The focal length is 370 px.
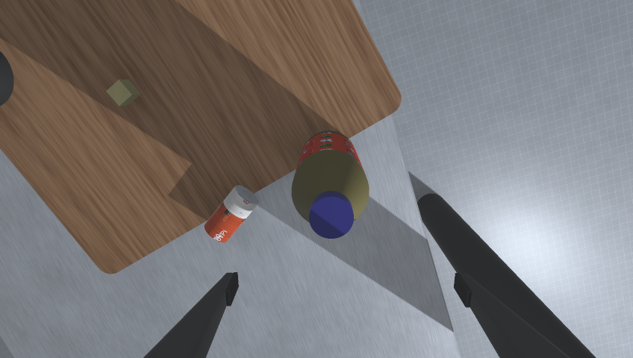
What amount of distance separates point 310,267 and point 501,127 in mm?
854

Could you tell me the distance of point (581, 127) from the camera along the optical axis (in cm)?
107.3

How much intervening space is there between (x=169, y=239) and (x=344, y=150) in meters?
0.267

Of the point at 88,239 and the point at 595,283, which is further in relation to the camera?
the point at 595,283

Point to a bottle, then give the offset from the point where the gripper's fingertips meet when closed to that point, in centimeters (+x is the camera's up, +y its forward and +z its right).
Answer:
[328,182], offset (4.6, 9.2, -0.5)

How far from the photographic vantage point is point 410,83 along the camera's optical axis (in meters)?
1.050

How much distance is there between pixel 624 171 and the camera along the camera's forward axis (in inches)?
43.48

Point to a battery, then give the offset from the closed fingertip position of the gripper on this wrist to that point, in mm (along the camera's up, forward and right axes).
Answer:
[231, 213], offset (10, 236, -109)

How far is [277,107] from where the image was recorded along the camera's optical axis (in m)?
0.416

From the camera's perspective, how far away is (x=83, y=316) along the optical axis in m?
0.497

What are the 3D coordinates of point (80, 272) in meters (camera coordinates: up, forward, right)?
(-0.120, 0.480, -0.302)

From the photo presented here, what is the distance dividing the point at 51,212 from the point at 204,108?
9.32 inches

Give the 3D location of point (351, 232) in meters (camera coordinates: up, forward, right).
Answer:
(-0.065, 0.457, 0.043)

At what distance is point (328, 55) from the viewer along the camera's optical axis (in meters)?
0.400

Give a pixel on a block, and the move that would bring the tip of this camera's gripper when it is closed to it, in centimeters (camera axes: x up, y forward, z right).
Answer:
(123,92), offset (14.0, 21.7, -21.8)

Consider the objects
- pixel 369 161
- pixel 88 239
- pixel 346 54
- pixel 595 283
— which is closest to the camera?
pixel 346 54

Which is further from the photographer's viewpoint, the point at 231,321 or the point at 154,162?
the point at 231,321

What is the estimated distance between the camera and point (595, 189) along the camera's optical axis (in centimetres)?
112.0

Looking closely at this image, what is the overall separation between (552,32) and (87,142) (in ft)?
3.691

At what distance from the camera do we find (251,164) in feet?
1.424
